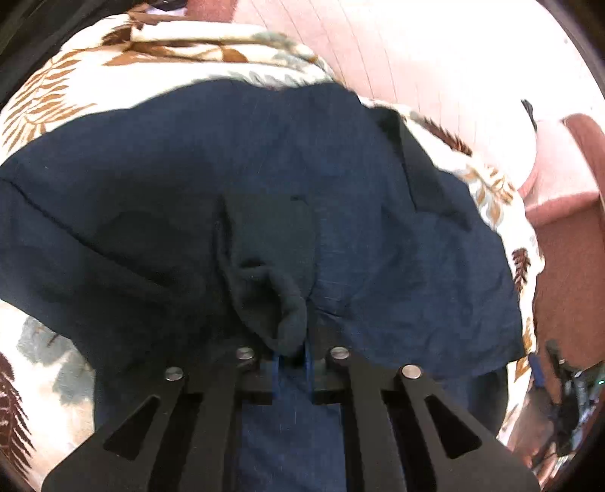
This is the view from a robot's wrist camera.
Q1. Tell me if pixel (404,339) is beyond 7 centimeters from the camera.
A1. Yes

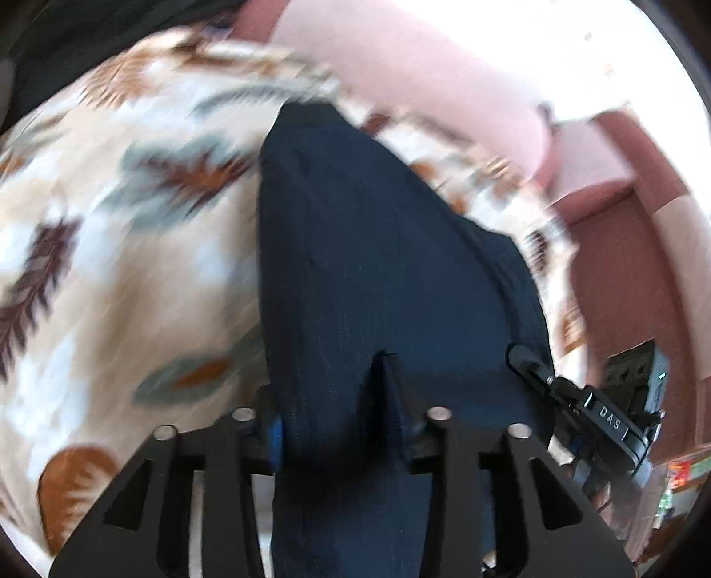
Q2. Tell me if pixel (226,222) is beyond 30 centimeters from the camera.
A2. No

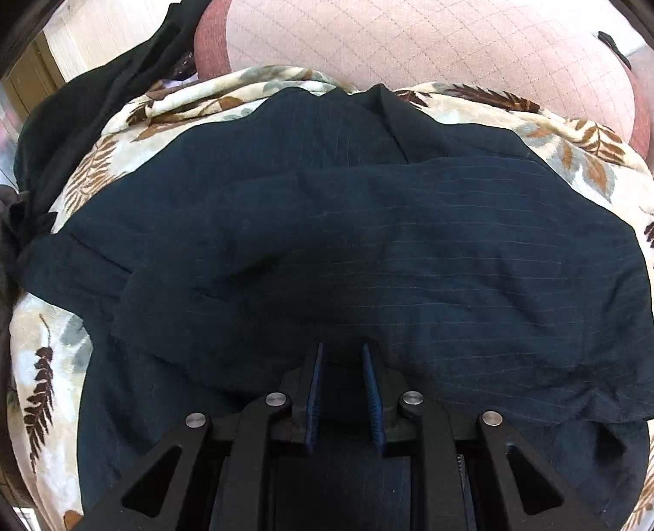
Q3. Tell me if pixel (318,276) is beyond 5.8 centimeters from the camera.
A3. Yes

